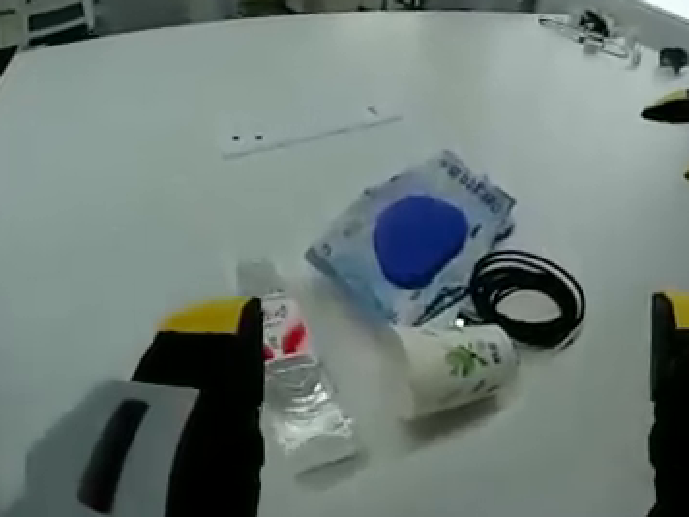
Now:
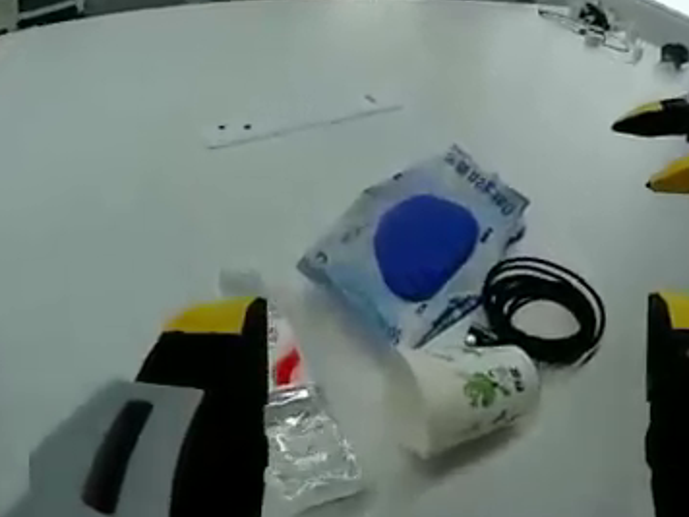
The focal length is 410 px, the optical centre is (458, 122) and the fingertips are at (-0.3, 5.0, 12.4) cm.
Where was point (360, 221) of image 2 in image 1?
[361, 218]
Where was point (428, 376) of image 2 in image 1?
[417, 350]
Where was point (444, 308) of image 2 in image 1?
[436, 296]
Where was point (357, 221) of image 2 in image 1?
[357, 218]
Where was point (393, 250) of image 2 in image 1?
[390, 244]
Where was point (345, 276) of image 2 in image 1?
[346, 266]
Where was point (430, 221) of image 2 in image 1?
[424, 219]
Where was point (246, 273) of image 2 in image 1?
[258, 263]
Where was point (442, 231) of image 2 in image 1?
[435, 227]
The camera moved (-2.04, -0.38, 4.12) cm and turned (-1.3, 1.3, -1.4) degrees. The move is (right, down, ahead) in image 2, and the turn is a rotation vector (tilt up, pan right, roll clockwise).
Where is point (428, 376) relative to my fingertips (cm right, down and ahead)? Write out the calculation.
Same point in image 1: (417, 350)
Lens distortion: too large to triangulate
Estimated depth ≈ 19.7 cm
Right of the camera ≈ -1.7 cm
Down from the camera ≈ 14.2 cm
From the fingertips = (right, down, depth) - fingertips = (-1.7, 14.2, 19.7) - (-0.3, 5.0, 12.4) = (-1.4, 9.2, 7.3) cm
Between the fingers? no
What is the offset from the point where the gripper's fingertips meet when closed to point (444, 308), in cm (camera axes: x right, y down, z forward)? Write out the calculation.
Same point in image 1: (436, 296)
Lens distortion: too large to triangulate
Estimated depth ≈ 30.7 cm
Right of the camera ≈ -1.1 cm
Down from the camera ≈ 15.1 cm
From the fingertips = (right, down, depth) - fingertips = (-1.1, 15.1, 30.7) - (-0.3, 5.0, 12.4) = (-0.8, 10.1, 18.3) cm
Between the fingers? no
